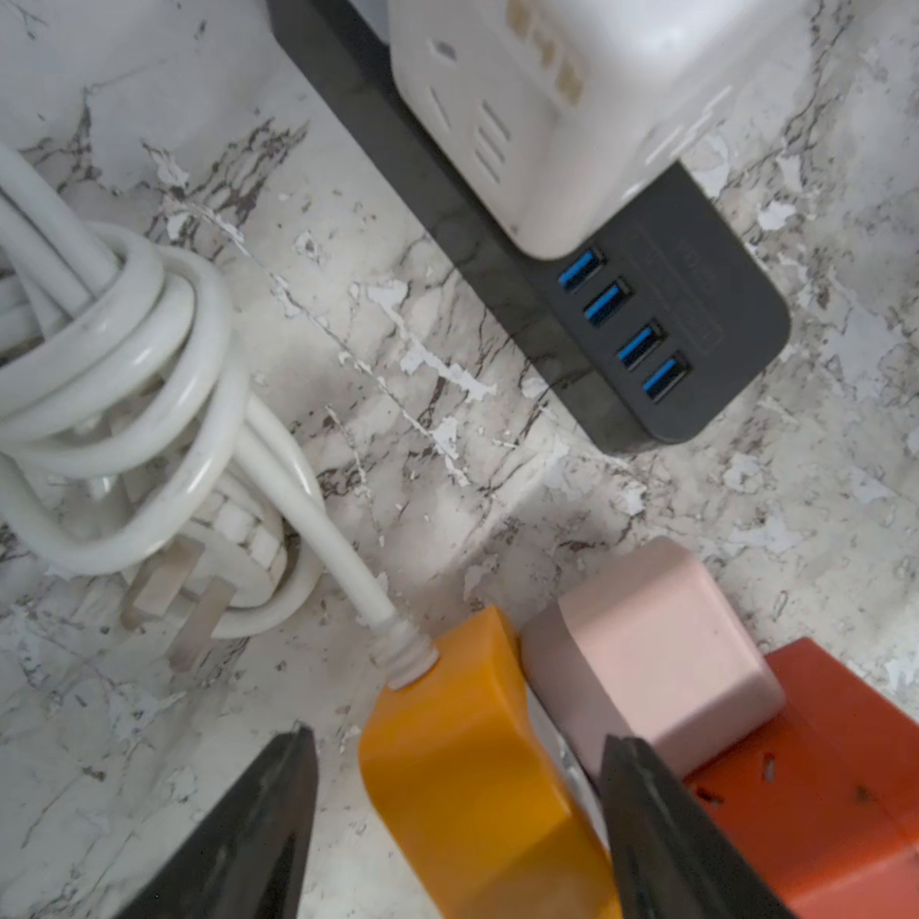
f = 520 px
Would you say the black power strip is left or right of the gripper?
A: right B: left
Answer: A
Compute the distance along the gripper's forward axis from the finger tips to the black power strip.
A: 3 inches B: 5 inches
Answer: A
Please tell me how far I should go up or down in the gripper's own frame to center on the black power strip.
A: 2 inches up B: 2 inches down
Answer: A
